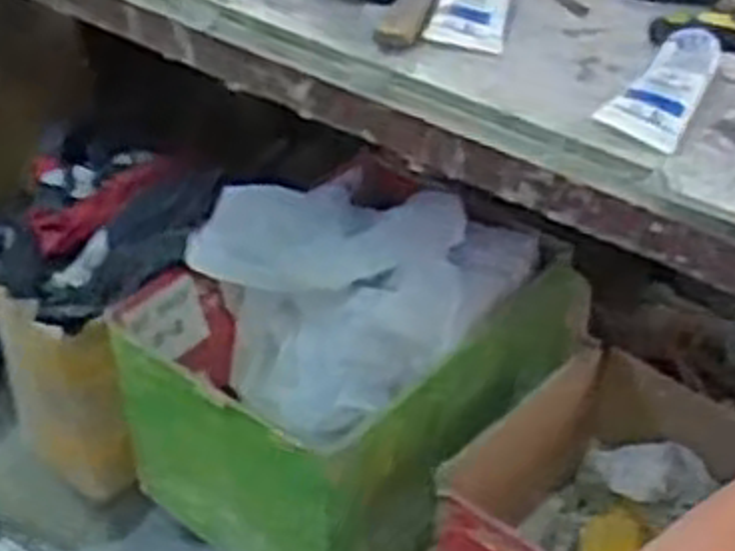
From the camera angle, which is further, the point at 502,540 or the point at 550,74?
the point at 502,540

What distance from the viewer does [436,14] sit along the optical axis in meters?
1.041

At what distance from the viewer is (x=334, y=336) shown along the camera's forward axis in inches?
55.76

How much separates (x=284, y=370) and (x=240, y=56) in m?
0.489

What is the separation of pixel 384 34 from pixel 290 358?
1.802ft

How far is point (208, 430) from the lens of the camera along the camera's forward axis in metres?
1.320

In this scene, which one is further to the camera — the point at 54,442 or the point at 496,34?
the point at 54,442

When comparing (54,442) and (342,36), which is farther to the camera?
(54,442)

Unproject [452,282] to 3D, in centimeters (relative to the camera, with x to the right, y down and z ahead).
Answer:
(9.3, 0.8, 139.9)

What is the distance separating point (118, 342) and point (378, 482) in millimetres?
344

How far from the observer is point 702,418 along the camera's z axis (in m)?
1.341

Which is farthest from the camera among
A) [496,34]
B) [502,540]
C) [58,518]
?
[58,518]

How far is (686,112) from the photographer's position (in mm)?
915

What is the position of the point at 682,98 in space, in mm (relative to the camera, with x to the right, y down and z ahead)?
(226, -127, 924)

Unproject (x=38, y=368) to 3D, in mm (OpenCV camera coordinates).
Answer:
(-387, 110, 1508)

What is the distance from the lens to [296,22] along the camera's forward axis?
1075 millimetres

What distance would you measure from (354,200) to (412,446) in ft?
1.230

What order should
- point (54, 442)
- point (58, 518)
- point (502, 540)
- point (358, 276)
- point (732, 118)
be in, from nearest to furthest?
point (732, 118)
point (502, 540)
point (358, 276)
point (54, 442)
point (58, 518)

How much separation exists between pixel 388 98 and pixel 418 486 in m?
0.460

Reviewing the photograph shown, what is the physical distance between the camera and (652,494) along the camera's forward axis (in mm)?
1346

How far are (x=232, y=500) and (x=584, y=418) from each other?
39.2 cm

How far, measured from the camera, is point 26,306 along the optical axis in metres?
1.514

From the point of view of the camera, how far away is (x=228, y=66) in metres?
1.114
